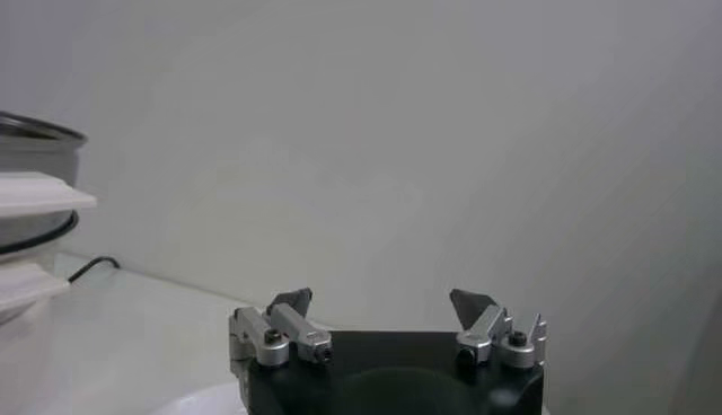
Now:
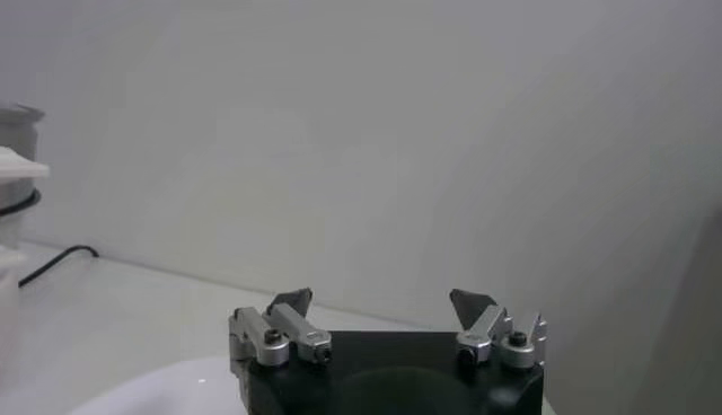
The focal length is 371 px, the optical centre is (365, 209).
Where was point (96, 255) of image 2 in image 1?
[117, 266]
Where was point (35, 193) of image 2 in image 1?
[73, 215]
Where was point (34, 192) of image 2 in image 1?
[72, 214]
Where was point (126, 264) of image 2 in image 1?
[147, 276]
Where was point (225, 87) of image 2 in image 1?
[250, 106]
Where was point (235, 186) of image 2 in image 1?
[256, 203]
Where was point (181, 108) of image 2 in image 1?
[206, 125]
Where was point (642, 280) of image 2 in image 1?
[663, 311]
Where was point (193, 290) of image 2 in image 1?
[212, 305]
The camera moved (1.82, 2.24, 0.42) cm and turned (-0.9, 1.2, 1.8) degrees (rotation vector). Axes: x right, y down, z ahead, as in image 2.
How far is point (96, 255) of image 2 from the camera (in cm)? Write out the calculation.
Same point in image 1: (117, 266)
Lens distortion: small
Corrected for the turn = (117, 266) rotated by (0.9, -1.2, -1.8) degrees = (108, 269)
Shift in y = 269 - 255 = 14 px
Pixels from centre = 269 - 209 = 60 px
Depth = (focal length * move down - pixels from centre * move ahead) / shift = (371 * 2.24 - 60 * 0.42) / 14 = (831.04 - 25.2) / 14 = 805.84 / 14 = 57.6 cm
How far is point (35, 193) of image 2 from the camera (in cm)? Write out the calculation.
Same point in image 1: (73, 215)
Lens distortion: small
Corrected for the turn = (73, 215) rotated by (0.9, -1.2, -1.8) degrees = (61, 219)
Shift in x = 61 - 35 = 26 px
Pixels from centre = 61 - 365 = -304 px
Depth = (focal length * move right - pixels from centre * move ahead) / shift = (371 * 1.82 - (-304) * 0.42) / 26 = (675.22 - (-127.68)) / 26 = 802.9 / 26 = 30.9 cm
